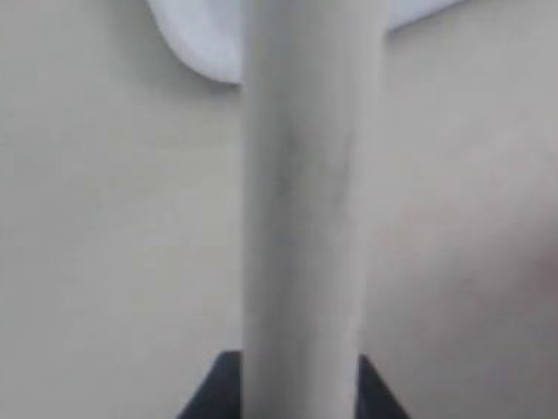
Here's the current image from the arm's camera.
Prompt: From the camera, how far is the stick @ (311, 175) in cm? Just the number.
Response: 6.8

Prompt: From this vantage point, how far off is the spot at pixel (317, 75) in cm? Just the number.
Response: 6.4

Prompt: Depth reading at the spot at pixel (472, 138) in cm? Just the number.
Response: 25.6

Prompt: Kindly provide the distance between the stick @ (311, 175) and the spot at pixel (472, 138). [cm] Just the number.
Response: 20.0

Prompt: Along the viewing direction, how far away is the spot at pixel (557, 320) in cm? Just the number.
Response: 25.0

